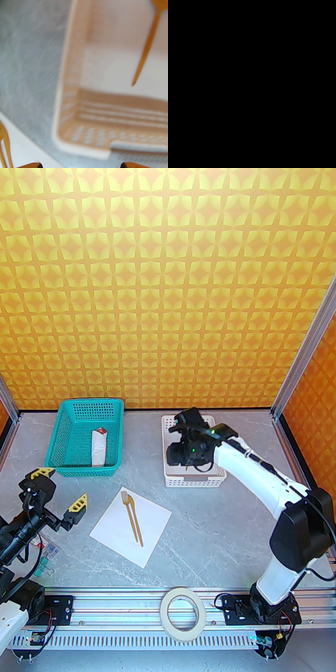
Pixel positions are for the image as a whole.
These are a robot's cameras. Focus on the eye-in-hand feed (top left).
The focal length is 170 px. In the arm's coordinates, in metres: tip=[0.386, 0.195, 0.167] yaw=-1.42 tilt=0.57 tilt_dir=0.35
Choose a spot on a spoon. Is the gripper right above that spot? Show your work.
Spoon: pixel (153, 29)
Where the gripper would land: (92, 123)
Offset right in the image ≈ 0.101 m
Offset up in the image ≈ 0.143 m
Image right, in the arm's axes = (cos(yaw), sin(yaw)) = (cos(-1.42), sin(-1.42)) = (0.150, -0.989)
Image up, in the arm's axes = (-sin(yaw), cos(yaw)) = (0.989, 0.150)
Move = offset right * image right + offset up * image up = 0.101 * (0.150, -0.989) + 0.143 * (0.989, 0.150) = (0.157, -0.078) m
Target = tip + move = (0.386, 0.195) + (0.157, -0.078) = (0.543, 0.117) m
Distance to move = sqrt(0.157^2 + (-0.078)^2) = 0.175 m
Lined up (within 0.02 m)? 0.175 >= 0.02, so no
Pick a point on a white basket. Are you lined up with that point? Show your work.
White basket: pixel (68, 57)
Where the gripper would land: (92, 123)
Offset right in the image ≈ -0.021 m
Offset up in the image ≈ 0.082 m
Image right, in the arm's axes = (cos(yaw), sin(yaw)) = (cos(-1.42), sin(-1.42)) = (0.150, -0.989)
Image up, in the arm's axes = (-sin(yaw), cos(yaw)) = (0.989, 0.150)
Move = offset right * image right + offset up * image up = -0.021 * (0.150, -0.989) + 0.082 * (0.989, 0.150) = (0.078, 0.033) m
Target = tip + move = (0.386, 0.195) + (0.078, 0.033) = (0.464, 0.228) m
Distance to move = sqrt(0.078^2 + 0.033^2) = 0.085 m
Lined up (within 0.02 m)? 0.085 >= 0.02, so no
